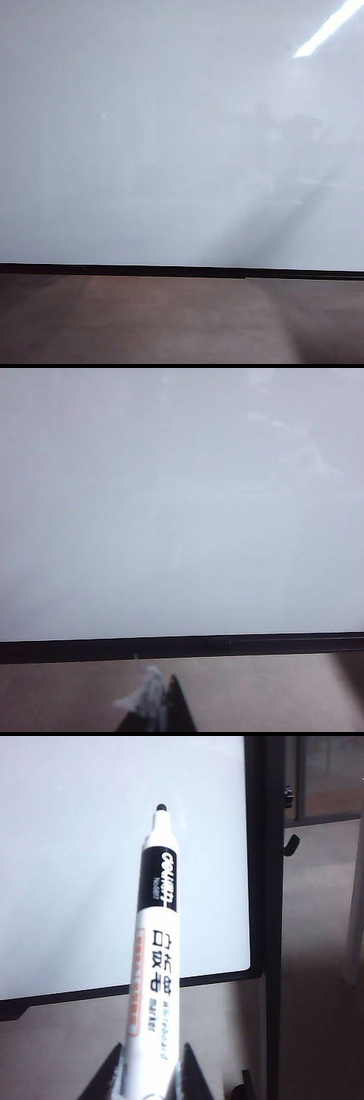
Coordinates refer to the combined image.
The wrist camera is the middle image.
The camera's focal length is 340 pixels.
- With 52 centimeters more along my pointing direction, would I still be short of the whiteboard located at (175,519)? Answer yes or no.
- no
